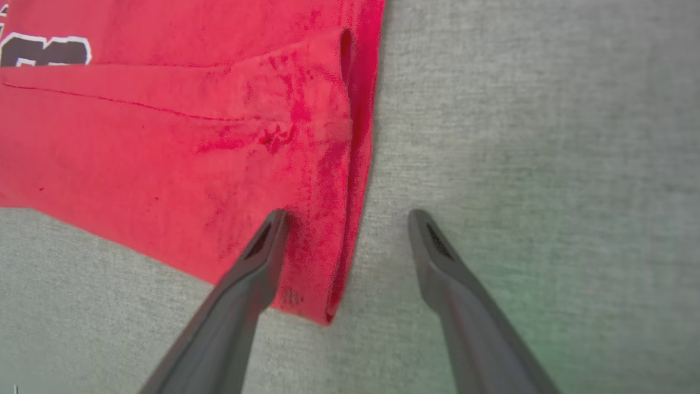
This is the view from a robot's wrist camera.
Say which is more distant from the camera: the spot at pixel (60, 104) or the spot at pixel (518, 30). Looks like the spot at pixel (60, 104).
Please tell me whether the spot at pixel (497, 22) or the spot at pixel (225, 243) is farther from the camera. The spot at pixel (225, 243).
Quick one: depth of the garment @ (165, 143)? Roughly 0.124m.
Camera distance of the spot at pixel (339, 288)? Close to 0.105m.
I need to know which is nearer the camera, the spot at pixel (402, 341) or the spot at pixel (88, 262). It looks like the spot at pixel (402, 341) is nearer.
